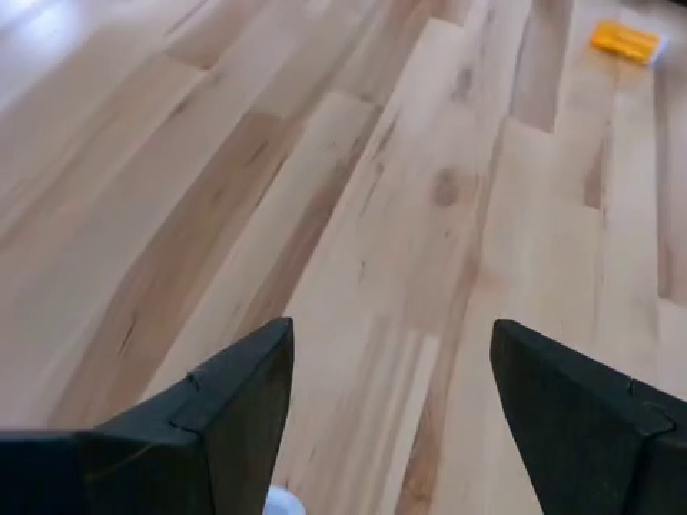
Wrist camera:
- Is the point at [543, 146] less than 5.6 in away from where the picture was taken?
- No.
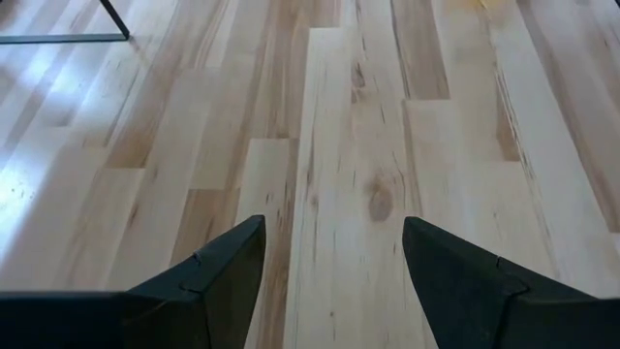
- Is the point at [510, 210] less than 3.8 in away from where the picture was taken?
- No.
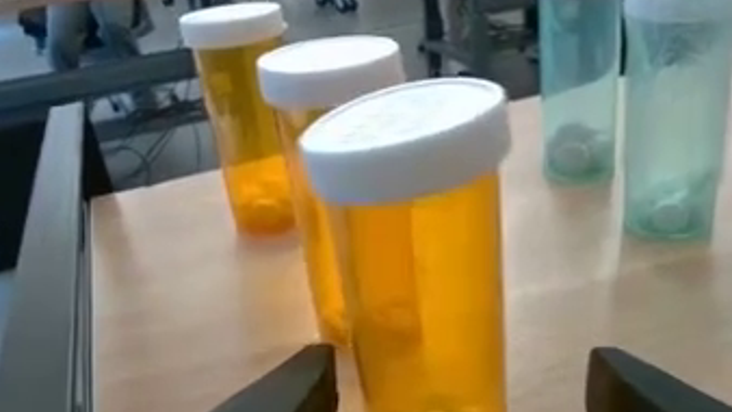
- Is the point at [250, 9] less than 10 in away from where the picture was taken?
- Yes.
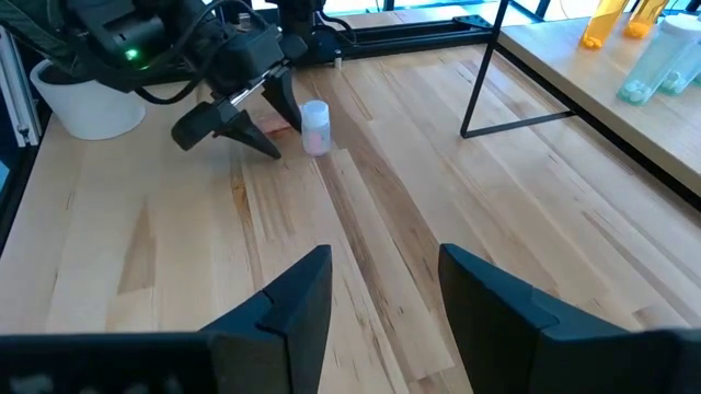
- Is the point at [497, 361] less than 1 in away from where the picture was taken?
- No.
